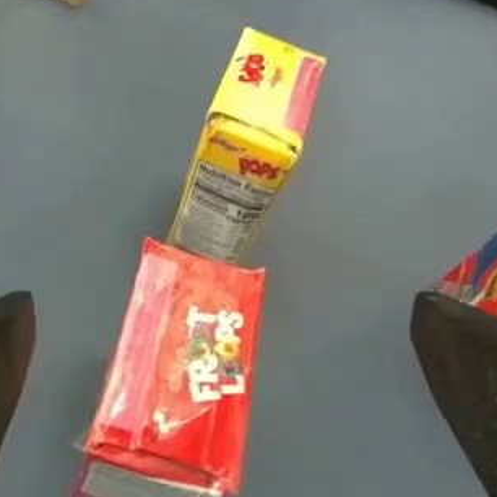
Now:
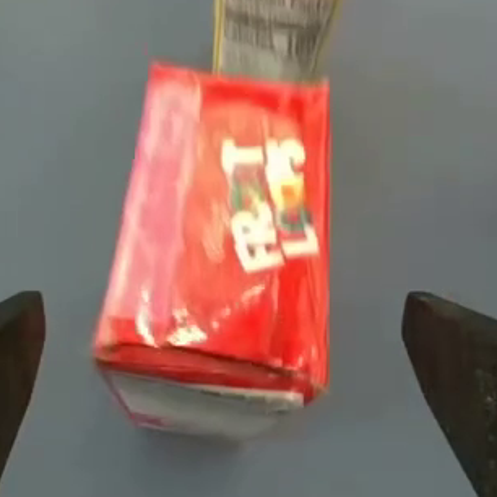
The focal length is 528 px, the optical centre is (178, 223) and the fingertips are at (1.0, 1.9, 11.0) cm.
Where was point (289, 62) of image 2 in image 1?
[237, 222]
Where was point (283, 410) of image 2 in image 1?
out of view
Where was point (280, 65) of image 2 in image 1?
[229, 223]
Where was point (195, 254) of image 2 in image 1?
[162, 385]
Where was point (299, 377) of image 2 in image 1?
[221, 480]
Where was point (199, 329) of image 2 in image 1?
[158, 439]
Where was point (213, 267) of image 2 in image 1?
[173, 395]
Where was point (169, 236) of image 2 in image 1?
[146, 370]
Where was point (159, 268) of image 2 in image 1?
[137, 392]
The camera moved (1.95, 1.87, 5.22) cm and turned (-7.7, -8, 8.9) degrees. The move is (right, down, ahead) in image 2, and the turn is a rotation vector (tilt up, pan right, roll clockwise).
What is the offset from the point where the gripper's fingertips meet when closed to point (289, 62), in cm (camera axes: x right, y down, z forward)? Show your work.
Same point in image 1: (237, 222)
Lens distortion: small
With the camera's turn undone = (237, 222) rotated by (7.7, 8, -8.9) degrees = (308, 134)
Shift in y = 134 - 62 = 72 px
Pixels from centre = 134 - 223 = -89 px
Depth = (focal length * move down - pixels from centre * move ahead) / shift = (528 * 1.87 - (-89) * 5.22) / 72 = (987.36 - (-464.58)) / 72 = 1451.94 / 72 = 20.2 cm
Right of the camera = (x - centre x) * depth / focal length = (289 - 178) * 20.2 / 528 = 4.2 cm
Down from the camera = (y - centre y) * depth / focal length = (62 - 223) * 20.2 / 528 = -6.2 cm
From the fingertips = (right, down, depth) - fingertips = (4.2, -6.2, 20.2) - (1.0, 1.9, 11.0) = (3.2, -8.1, 9.2) cm
If I closed now, would that point be between the fingertips? no
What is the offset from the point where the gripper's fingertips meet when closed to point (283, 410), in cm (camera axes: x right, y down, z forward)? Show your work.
Same point in image 1: out of view, so can't triangulate
Estimated depth: about 10.6 cm
Right of the camera = (x - centre x) * depth / focal length = (283 - 178) * 10.6 / 528 = 2.1 cm
Down from the camera = (y - centre y) * depth / focal length = (410 - 223) * 10.6 / 528 = 3.8 cm
From the fingertips = (right, down, depth) - fingertips = (2.1, 3.8, 10.6) - (1.0, 1.9, 11.0) = (1.1, 1.9, -0.4) cm
If I closed now, would that point be between the fingertips? maybe
